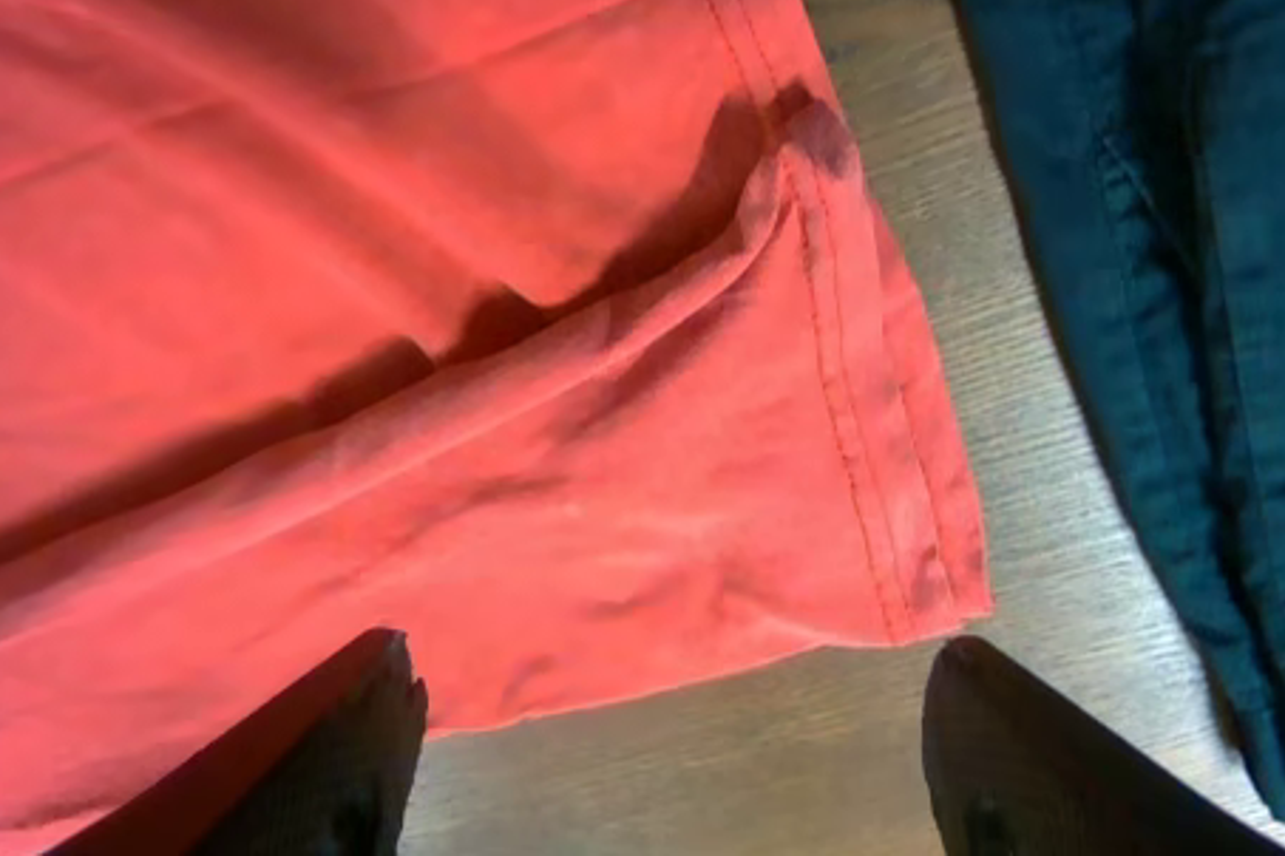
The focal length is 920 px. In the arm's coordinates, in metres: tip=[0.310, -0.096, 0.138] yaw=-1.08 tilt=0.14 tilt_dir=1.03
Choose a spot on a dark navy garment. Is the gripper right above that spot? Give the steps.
Dark navy garment: at (1275, 9)
Spot straight below the gripper: (714, 306)
Gap right in the picture ≈ 0.113 m
Gap up in the picture ≈ 0.070 m
Picture right, in the arm's axes = (cos(yaw), sin(yaw)) = (cos(-1.08), sin(-1.08)) = (0.471, -0.882)
Picture up, in the arm's axes = (-sin(yaw), cos(yaw)) = (0.882, 0.471)
Move = gap right × picture right + gap up × picture up = 0.113 × (0.471, -0.882) + 0.070 × (0.882, 0.471) = (0.115, -0.067) m
Goal = tip + move = (0.310, -0.096) + (0.115, -0.067) = (0.425, -0.163) m
Length of the move = √(0.115² + (-0.067)²) = 0.133 m
Lined up (within 0.02 m)? 0.133 ≥ 0.02, so no
